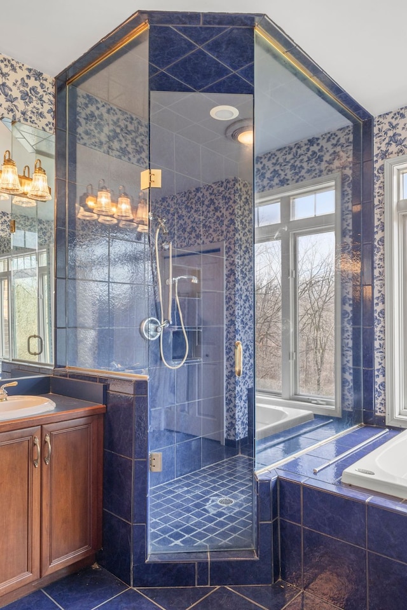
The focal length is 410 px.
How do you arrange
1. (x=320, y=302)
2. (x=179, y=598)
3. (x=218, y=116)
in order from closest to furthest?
(x=179, y=598), (x=218, y=116), (x=320, y=302)

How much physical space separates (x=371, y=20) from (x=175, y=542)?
2.83 meters

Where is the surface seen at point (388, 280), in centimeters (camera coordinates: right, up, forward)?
(135, 18, 303)

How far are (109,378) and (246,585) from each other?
3.95 ft

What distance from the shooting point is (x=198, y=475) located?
7.95 feet

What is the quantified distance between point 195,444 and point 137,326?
811mm

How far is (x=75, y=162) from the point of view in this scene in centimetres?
256

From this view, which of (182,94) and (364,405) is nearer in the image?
(182,94)

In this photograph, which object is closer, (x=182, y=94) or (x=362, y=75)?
(x=182, y=94)

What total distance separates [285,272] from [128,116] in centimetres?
125

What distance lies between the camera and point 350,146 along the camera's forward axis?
9.94 ft

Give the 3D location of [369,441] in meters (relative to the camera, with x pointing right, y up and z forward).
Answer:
(1.07, -0.88, 2.68)

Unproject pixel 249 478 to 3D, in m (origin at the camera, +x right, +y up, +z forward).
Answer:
(0.24, -0.90, 2.14)

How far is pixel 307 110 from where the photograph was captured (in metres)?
2.61

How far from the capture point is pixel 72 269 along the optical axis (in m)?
2.55

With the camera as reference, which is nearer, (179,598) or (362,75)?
(179,598)

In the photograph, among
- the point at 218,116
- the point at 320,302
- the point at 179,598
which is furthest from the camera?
the point at 320,302

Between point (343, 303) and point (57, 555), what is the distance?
2277mm

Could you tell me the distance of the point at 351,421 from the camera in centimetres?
297

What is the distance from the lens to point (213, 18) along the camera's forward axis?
2025 millimetres

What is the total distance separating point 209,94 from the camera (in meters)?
2.26

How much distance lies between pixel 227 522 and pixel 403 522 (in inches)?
34.1

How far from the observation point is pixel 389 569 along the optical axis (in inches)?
66.3
